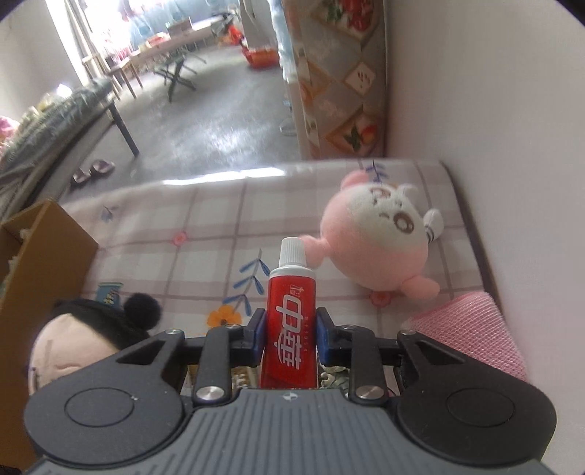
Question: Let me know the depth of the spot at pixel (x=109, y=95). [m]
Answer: 0.92

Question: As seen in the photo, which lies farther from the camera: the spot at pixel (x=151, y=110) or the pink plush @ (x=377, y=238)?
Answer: spot at pixel (x=151, y=110)

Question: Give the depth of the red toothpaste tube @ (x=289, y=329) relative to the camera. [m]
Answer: 0.12

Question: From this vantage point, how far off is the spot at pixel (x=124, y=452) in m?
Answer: 0.04

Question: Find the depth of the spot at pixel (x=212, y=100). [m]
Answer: 1.49

